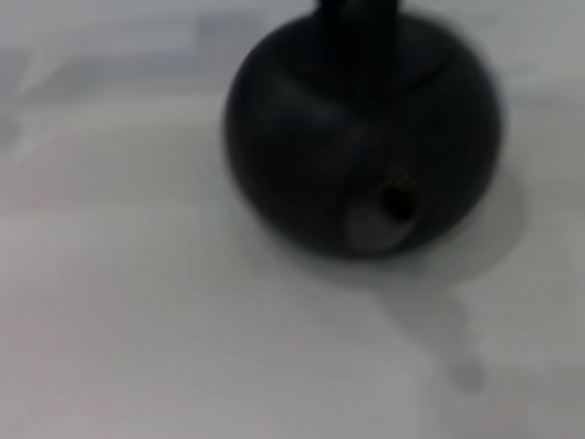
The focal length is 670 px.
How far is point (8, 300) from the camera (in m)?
0.30
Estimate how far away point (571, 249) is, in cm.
32.0
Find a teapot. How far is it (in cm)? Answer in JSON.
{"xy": [361, 147], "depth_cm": 26.3}
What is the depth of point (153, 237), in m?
0.33
